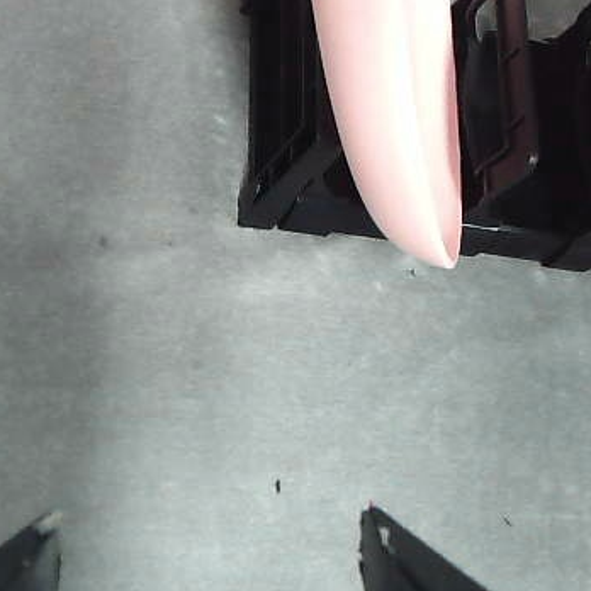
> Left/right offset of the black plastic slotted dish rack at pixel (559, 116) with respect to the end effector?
Looks like 16.9 centimeters right.
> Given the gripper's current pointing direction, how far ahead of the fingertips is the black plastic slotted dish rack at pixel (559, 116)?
29.0 centimeters.
